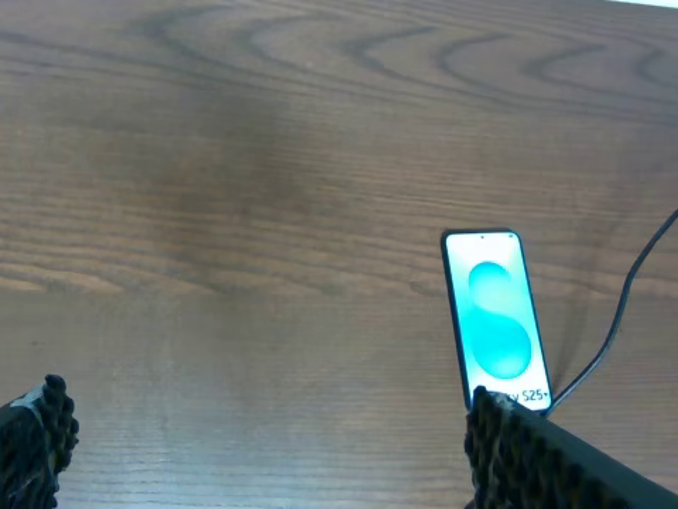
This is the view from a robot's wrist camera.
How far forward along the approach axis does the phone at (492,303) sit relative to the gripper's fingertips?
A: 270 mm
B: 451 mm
A
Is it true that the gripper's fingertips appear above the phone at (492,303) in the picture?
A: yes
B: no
B
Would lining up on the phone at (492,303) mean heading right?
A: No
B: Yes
B
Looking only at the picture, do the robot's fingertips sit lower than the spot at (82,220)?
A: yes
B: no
A
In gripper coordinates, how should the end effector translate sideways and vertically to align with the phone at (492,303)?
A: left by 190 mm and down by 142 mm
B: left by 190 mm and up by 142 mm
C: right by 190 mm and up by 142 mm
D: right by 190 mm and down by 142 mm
D
